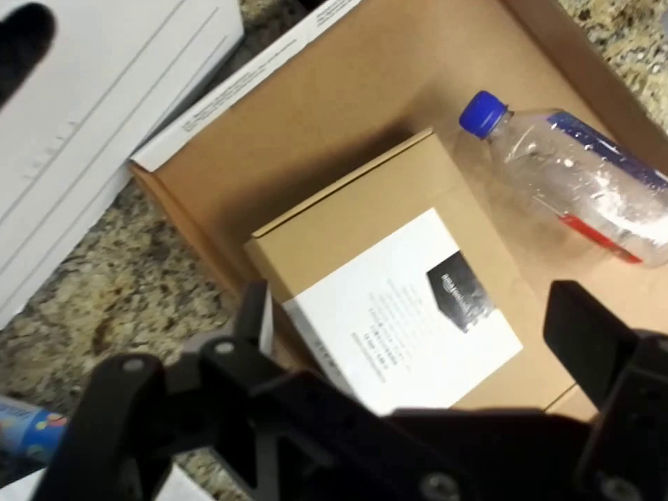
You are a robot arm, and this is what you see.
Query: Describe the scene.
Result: An open cardboard box on a speckled stone-look surface holds a smaller brown carton with a white and black label, and a clear plastic bottle with a blue cap. Black gripper parts reach in from the bottom of the view. A white object with dark lines sits at the upper left, and part of a blue item shows at the lower left.
Query: Estimate depth: pixel column 518, row 207. (Unit: m) Round it. Digits only.
Result: 0.42
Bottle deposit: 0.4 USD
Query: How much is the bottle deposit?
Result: The bottle deposit is 0.4 USD.
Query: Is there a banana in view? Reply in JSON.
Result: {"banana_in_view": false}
Query: From this vantage point, how far off is the small brown carton at column 348, row 216? (Unit: m) Round it. Digits only.
Result: 0.37
Query: how much farther is pixel column 662, row 230 compared to pixel column 90, row 387
(Unit: m) Round it. Digits only.
Result: 0.28
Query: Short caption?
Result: Carton and plastic bottle in a cardboard box
